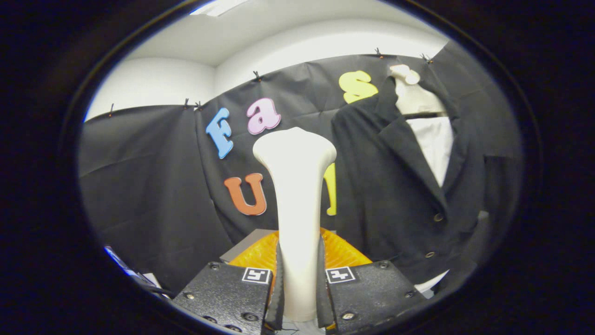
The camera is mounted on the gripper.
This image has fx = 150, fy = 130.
(1) How far off is pixel (x=202, y=208) from whoever took this picture in centimeters?
Solution: Estimated at 78.3 centimetres.
(2) Pixel (x=226, y=83) and pixel (x=422, y=180): distance in centimeters?
Solution: Approximately 126.2 centimetres.
(3) Hey, which is nearer the camera, pixel (x=315, y=102) or pixel (x=229, y=242)?
Solution: Pretty sure it's pixel (x=315, y=102).
(4) Give me the range from the camera to pixel (x=226, y=83). Answer in centimeters.
Solution: I'd estimate 82.6 centimetres.
